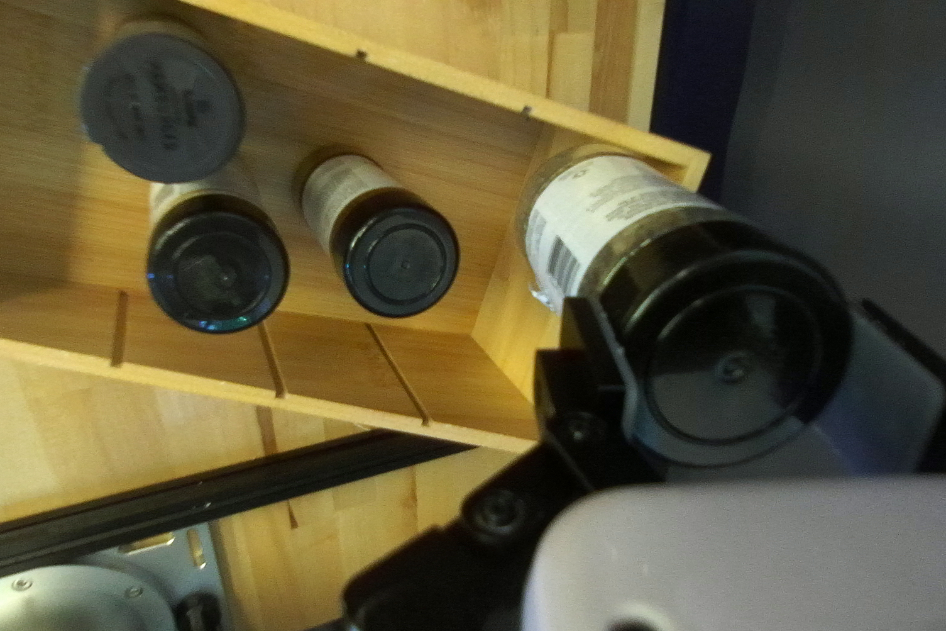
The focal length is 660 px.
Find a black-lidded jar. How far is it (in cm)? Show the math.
Position in the image: (388, 239)
Edges: (331, 256), (421, 200)
Apparent size = √((421 - 331)² + (256 - 200)²) = 106 px
Physical size ≈ 3.9 cm
Depth = focal length × physical size / apparent size = 660 × 3.9 / 106 = 24.3 cm
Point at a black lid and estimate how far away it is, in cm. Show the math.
Position in the image: (161, 107)
Edges: (112, 159), (213, 58)
Apparent size = √((213 - 112)² + (159 - 58)²) = 143 px
Physical size ≈ 4.1 cm
Depth = focal length × physical size / apparent size = 660 × 4.1 / 143 = 18.9 cm
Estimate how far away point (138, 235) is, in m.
0.304
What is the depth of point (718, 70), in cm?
53.9
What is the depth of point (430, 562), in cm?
10.4
